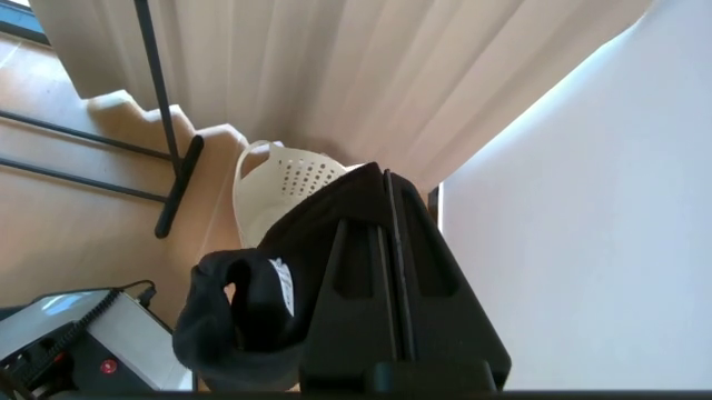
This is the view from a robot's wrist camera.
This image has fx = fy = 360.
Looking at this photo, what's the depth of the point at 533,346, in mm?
That's 747 mm.
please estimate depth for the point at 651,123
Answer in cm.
Close to 58.2 cm.
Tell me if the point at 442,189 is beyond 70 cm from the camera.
Yes
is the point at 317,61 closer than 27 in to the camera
No
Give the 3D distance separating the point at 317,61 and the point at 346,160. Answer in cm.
approx 50.1 cm
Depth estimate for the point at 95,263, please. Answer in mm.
It's 1004 mm away.
